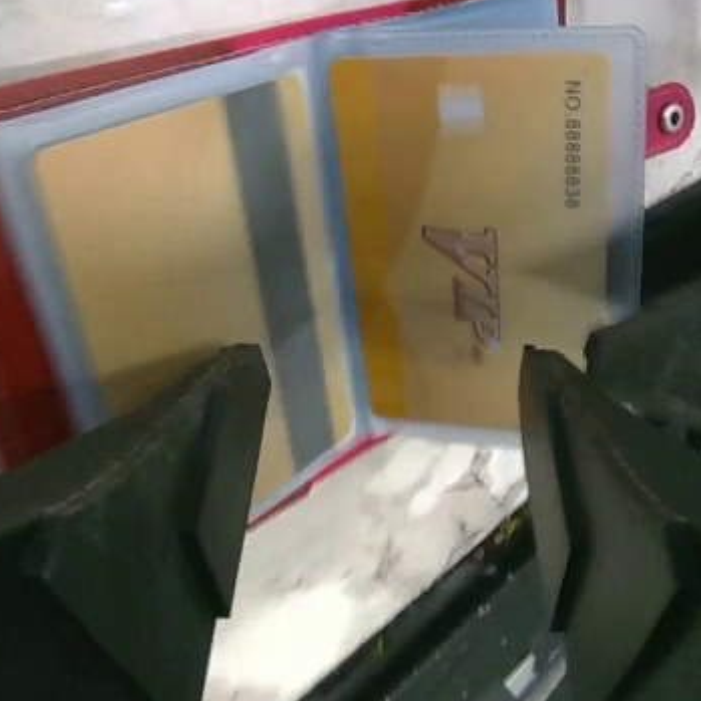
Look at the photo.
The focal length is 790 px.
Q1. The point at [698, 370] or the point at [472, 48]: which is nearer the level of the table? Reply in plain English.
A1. Of the point at [698, 370] and the point at [472, 48], the point at [472, 48] is lower.

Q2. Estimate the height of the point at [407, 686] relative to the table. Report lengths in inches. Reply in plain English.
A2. Relative to the table, the height of the point at [407, 686] is 0 inches.

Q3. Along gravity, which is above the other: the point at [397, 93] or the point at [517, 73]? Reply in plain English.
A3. Of the point at [397, 93] and the point at [517, 73], the point at [517, 73] is higher.

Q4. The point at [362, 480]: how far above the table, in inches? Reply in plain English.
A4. Measured up from the table, the point at [362, 480] is at 0 inches.

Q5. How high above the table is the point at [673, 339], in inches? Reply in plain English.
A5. Measured up from the table, the point at [673, 339] is at 3 inches.

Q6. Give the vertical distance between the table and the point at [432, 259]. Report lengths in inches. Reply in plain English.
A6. Relative to the table, the height of the point at [432, 259] is 1 inch.

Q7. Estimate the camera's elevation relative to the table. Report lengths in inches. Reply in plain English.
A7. The camera is 5 inches above the table.

